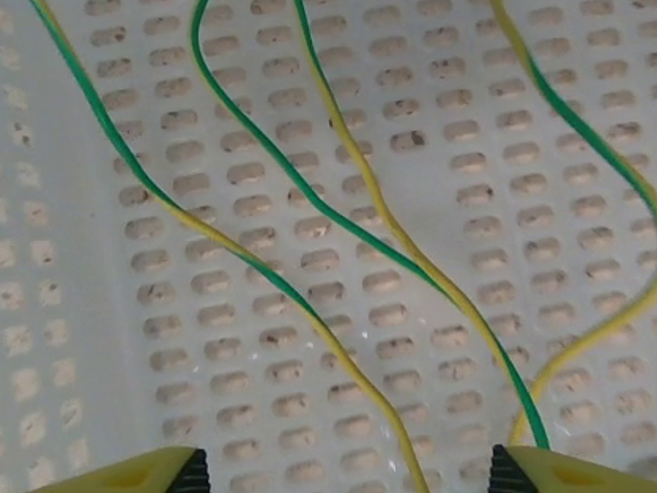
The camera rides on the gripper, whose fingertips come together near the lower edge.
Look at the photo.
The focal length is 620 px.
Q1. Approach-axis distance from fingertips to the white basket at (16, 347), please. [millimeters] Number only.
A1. 46

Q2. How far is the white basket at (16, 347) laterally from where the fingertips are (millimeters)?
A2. left 75

